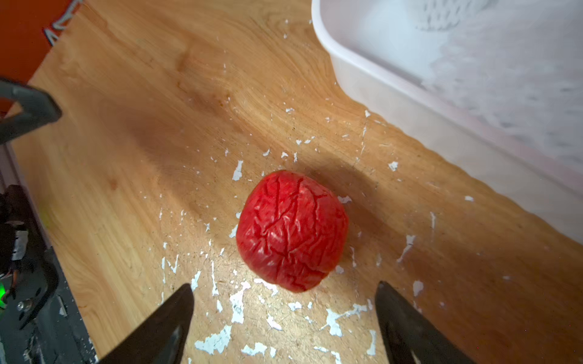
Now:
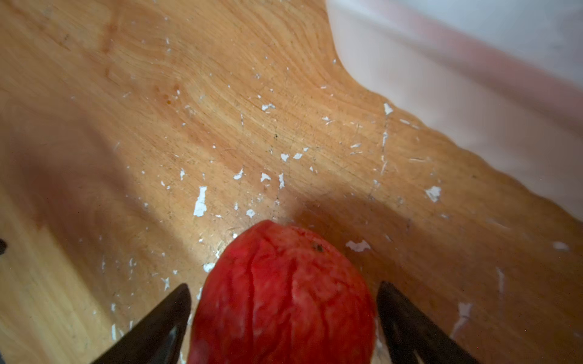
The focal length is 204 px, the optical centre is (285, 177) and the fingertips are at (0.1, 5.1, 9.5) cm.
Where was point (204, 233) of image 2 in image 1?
[239, 191]
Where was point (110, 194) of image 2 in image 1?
[172, 165]
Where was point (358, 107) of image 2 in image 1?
[348, 112]
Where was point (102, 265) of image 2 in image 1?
[160, 215]
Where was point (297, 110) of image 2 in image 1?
[309, 112]
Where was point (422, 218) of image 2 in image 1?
[385, 181]
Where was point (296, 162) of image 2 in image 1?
[306, 145]
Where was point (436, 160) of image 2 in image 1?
[396, 145]
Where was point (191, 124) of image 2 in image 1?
[236, 119]
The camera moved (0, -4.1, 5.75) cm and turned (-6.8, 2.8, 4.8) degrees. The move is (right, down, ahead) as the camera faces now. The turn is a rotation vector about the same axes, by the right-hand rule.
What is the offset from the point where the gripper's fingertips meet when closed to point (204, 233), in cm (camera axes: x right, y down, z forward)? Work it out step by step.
Same point in image 1: (239, 191)
Lens distortion: small
Without the rotation = (239, 191) rotated by (6.8, -2.8, -4.8) degrees = (229, 171)
Disparity in y = 171 - 233 = -62 px
Pixels from centre = 171 - 177 = -6 px
Depth = (focal length * move down - pixels from centre * move ahead) / disparity = (204 * (-4.1) - (-6) * 5.75) / (-62) = (-836.4 - (-34.5)) / (-62) = -801.9 / (-62) = 12.9 cm
Right of the camera ≈ -5.1 cm
Down from the camera ≈ 3.3 cm
Offset = (right, down, depth) - fingertips = (-5.1, 3.3, 12.9) - (0.1, 5.1, 9.5) = (-5.2, -1.8, 3.4) cm
If I closed now, would that point be between the fingertips? no
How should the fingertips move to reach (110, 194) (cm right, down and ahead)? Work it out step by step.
Same point in image 1: (172, 165)
Lens distortion: small
Without the rotation = (172, 165) rotated by (6.8, -2.8, -4.8) degrees = (156, 150)
Disparity in x = 156 - 110 = 46 px
Pixels from centre = 156 - 285 = -129 px
Depth = (focal length * move right - pixels from centre * move ahead) / disparity = (204 * 0 - (-129) * 5.75) / 46 = (0 - (-741.75)) / 46 = 741.75 / 46 = 16.1 cm
Right of the camera = (x - centre x) * depth / focal length = (110 - 285) * 16.1 / 204 = -13.8 cm
Down from the camera = (y - centre y) * depth / focal length = (194 - 177) * 16.1 / 204 = 1.3 cm
Offset = (right, down, depth) - fingertips = (-13.8, 1.3, 16.1) - (0.1, 5.1, 9.5) = (-13.9, -3.8, 6.6) cm
If I closed now, would that point be between the fingertips? no
